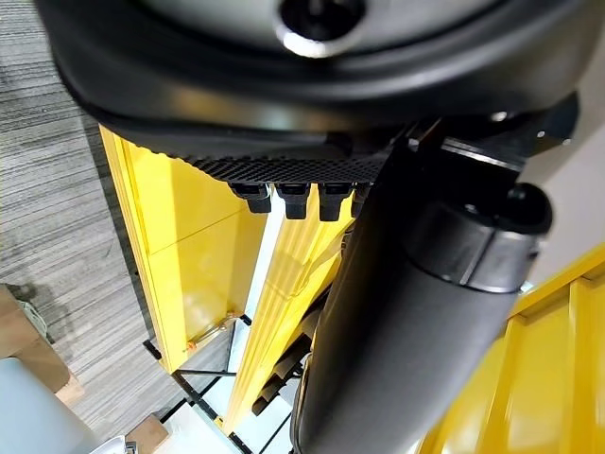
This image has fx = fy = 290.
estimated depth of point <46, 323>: 830 mm.
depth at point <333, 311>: 73 mm.
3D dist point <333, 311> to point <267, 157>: 41 mm.
